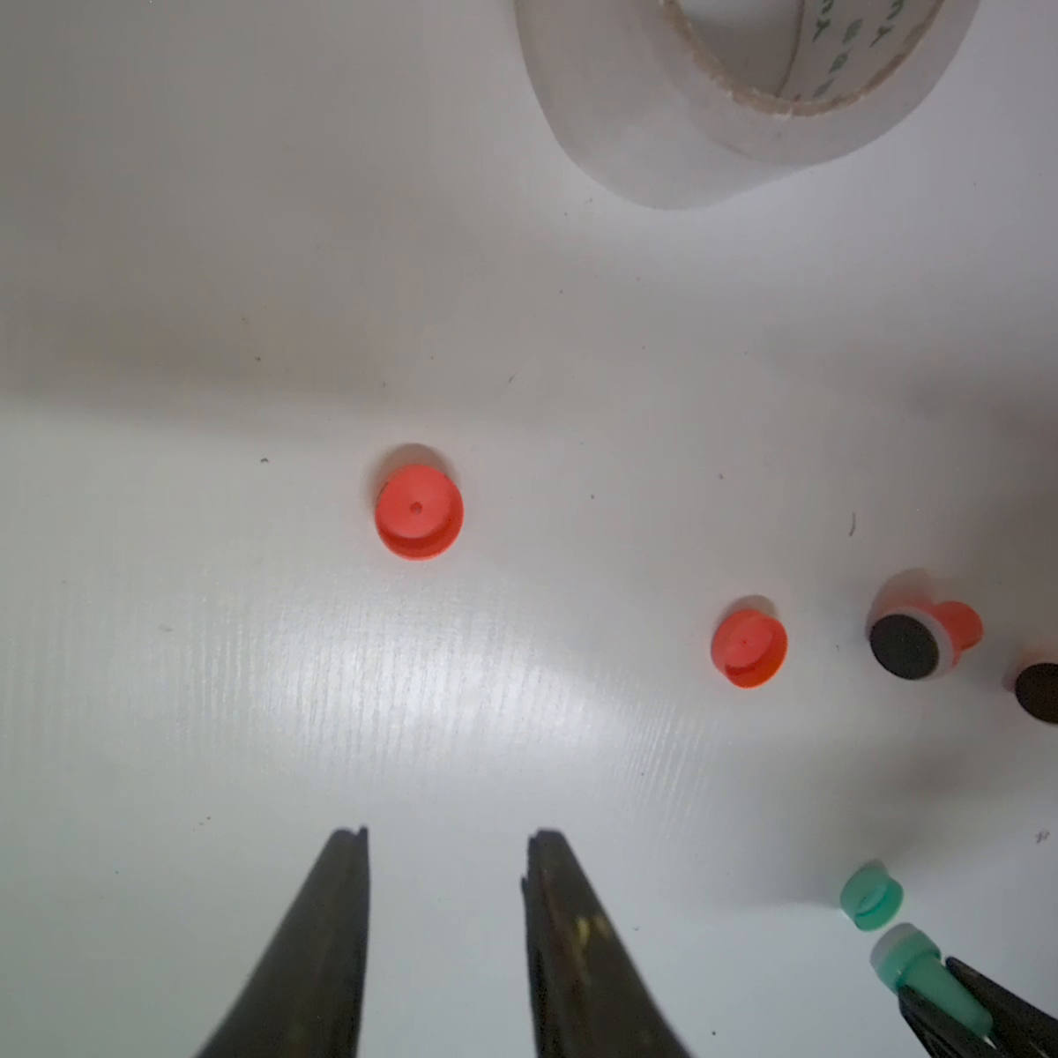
The red cap seen at 419,504 measures 2.6 cm across.
